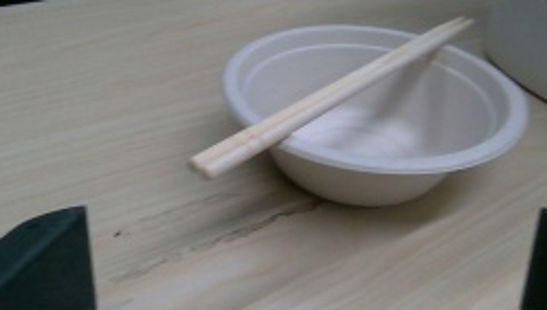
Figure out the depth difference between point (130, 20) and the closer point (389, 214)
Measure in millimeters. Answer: The gap is 180 mm.
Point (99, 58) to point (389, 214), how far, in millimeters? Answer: Straight line: 233 mm.
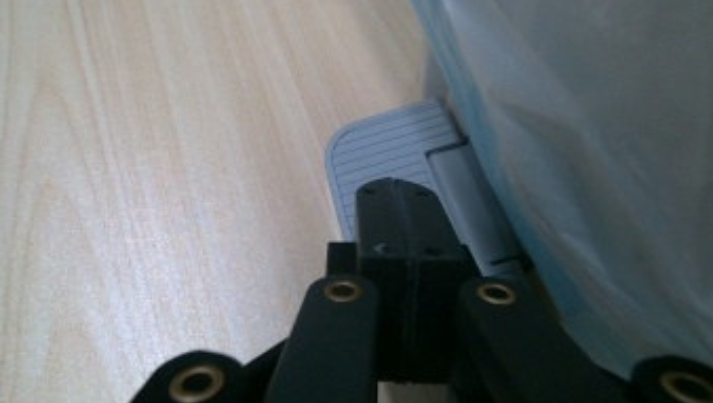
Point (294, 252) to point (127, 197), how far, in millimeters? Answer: Straight line: 51 mm.
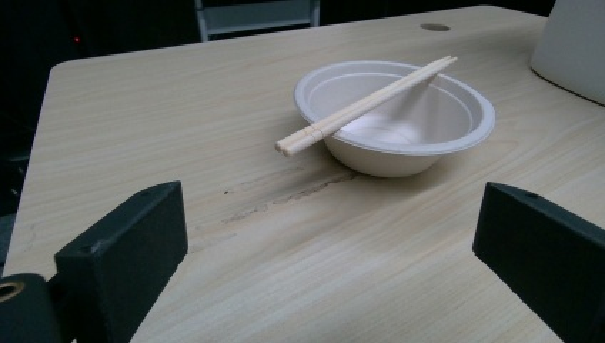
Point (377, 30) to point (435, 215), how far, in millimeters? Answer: Straight line: 399 mm.
